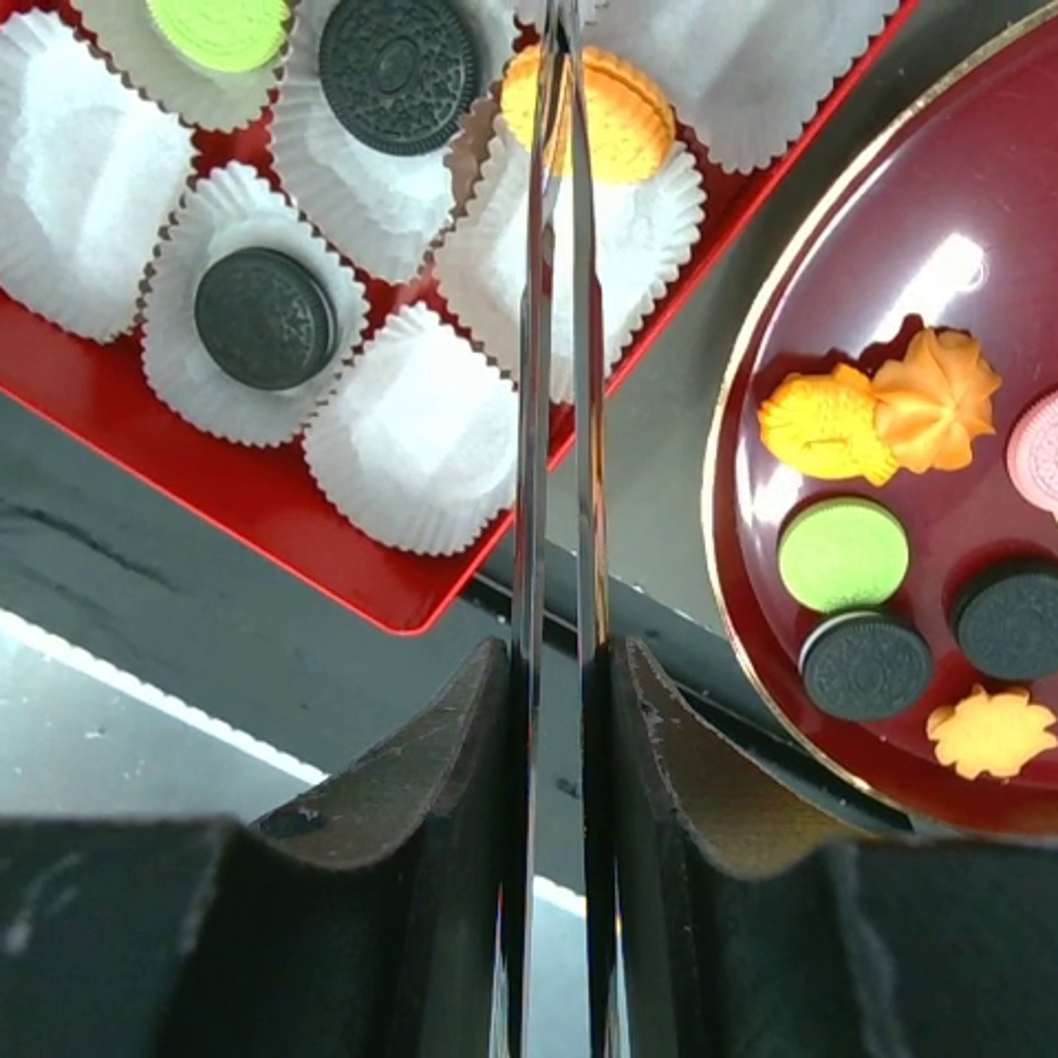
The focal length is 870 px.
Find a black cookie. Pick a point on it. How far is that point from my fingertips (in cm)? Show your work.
Where the fingertips would meet: pixel (562, 653), depth ~ 14.9 cm
Black cookie: pixel (400, 67), depth ~ 24.0 cm
Ahead = object depth - fingertip depth = 24.0 - 14.9 = 9.1 cm
Right of the fingertips ~ -4.8 cm
Down from the fingertips ~ -15.1 cm
Distance = sqrt(ahead**2 + right**2 + down**2) = sqrt(9.1**2 + (-4.8)**2 + (-15.1)**2) = 18.3 cm
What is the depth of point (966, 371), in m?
0.260
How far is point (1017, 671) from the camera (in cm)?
30.9
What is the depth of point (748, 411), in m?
0.282
